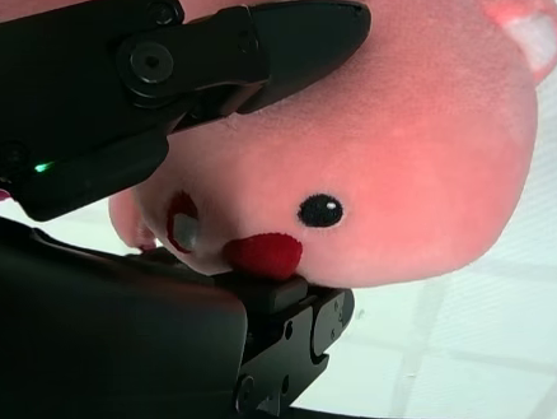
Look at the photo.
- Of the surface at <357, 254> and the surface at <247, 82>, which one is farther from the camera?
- The surface at <357, 254>.
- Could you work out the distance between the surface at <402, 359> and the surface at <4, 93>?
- Approx. 32.1cm.
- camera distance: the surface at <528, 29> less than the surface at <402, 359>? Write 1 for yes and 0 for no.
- 1
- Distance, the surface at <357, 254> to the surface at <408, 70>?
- Approx. 4.5cm.
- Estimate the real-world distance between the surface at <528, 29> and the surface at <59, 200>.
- Approx. 10.6cm.
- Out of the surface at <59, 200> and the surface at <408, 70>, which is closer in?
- The surface at <59, 200>.
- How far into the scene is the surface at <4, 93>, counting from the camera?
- Approx. 6.4cm.
